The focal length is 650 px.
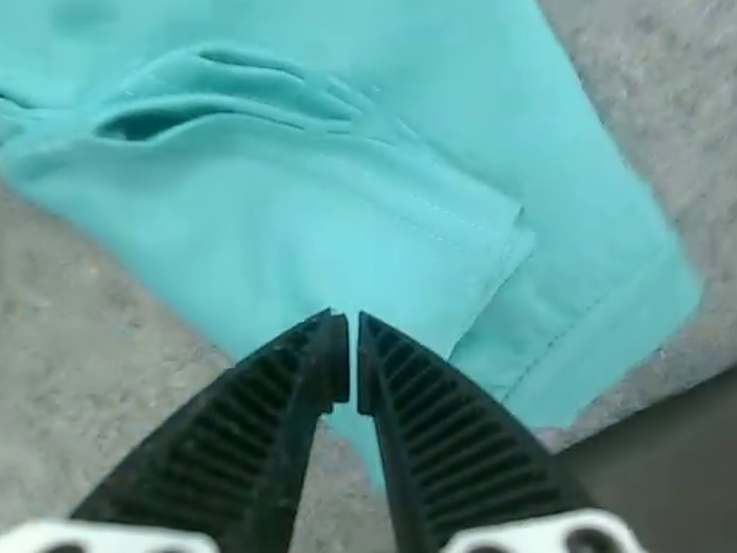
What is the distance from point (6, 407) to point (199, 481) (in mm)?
141

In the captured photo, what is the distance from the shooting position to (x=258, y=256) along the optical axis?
17.2 centimetres

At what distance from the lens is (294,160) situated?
0.541 feet

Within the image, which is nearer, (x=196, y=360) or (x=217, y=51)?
(x=217, y=51)

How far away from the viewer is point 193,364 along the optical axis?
20.1 centimetres

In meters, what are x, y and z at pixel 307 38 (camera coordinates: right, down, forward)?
(-0.015, -0.058, 0.158)

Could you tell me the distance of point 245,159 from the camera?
0.17 m

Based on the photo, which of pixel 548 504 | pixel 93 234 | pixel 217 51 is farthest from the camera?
pixel 93 234

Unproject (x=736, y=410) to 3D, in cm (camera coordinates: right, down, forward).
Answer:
(11.4, 4.2, 20.4)

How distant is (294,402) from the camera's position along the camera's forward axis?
105 mm

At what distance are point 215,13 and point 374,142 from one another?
0.05 metres

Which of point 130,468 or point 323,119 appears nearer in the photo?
point 130,468

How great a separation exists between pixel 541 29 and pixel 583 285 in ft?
0.21

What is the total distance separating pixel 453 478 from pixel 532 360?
8.9 centimetres

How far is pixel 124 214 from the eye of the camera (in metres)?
0.17

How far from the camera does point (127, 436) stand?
209 mm

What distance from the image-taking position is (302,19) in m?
0.16

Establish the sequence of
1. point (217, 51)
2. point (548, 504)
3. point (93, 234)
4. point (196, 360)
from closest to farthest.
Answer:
point (548, 504), point (217, 51), point (93, 234), point (196, 360)

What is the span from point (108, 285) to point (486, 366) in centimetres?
10.8

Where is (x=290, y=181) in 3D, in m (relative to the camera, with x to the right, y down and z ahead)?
(-0.020, -0.024, 0.166)

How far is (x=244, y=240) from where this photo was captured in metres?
0.17

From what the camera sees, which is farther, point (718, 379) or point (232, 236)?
point (718, 379)

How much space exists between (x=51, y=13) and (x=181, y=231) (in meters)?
0.06
